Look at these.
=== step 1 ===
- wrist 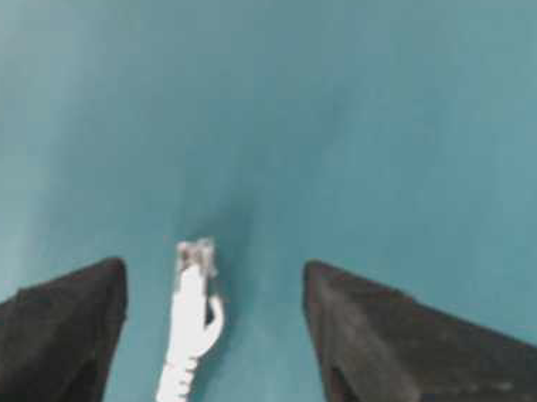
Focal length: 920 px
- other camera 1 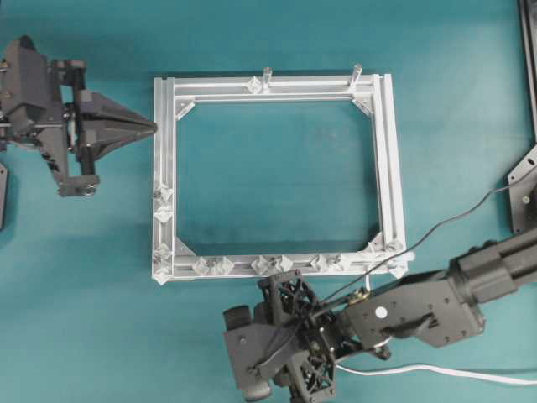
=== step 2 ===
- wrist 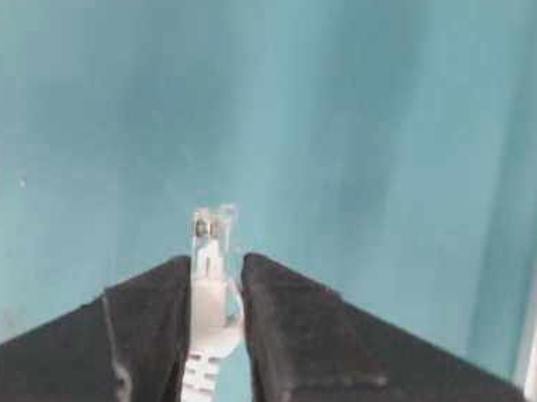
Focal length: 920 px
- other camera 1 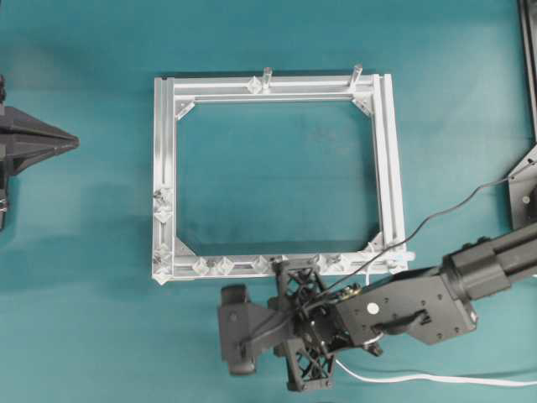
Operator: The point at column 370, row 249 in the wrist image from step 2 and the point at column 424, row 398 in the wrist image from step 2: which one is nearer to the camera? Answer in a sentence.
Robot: Of the point at column 424, row 398 in the wrist image from step 2 and the point at column 370, row 249 in the wrist image from step 2, the one nearer the lens is the point at column 424, row 398 in the wrist image from step 2.
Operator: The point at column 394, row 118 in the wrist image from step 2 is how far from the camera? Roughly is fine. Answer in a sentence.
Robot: In camera coordinates, the point at column 394, row 118 in the wrist image from step 2 has a depth of 21 cm.
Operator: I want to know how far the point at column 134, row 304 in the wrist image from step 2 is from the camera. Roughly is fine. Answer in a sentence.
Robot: The estimated depth of the point at column 134, row 304 in the wrist image from step 2 from the camera is 11 cm.
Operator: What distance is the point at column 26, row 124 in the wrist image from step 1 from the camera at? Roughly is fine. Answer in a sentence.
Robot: The point at column 26, row 124 in the wrist image from step 1 lies at roughly 22 cm from the camera.
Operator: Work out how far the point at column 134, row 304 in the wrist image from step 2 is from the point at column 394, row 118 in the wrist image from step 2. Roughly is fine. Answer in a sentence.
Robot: The point at column 394, row 118 in the wrist image from step 2 lies at a distance from the point at column 134, row 304 in the wrist image from step 2 of about 11 cm.
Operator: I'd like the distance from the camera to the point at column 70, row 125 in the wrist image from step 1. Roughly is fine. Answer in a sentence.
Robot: By my estimate, the point at column 70, row 125 in the wrist image from step 1 is 23 cm from the camera.
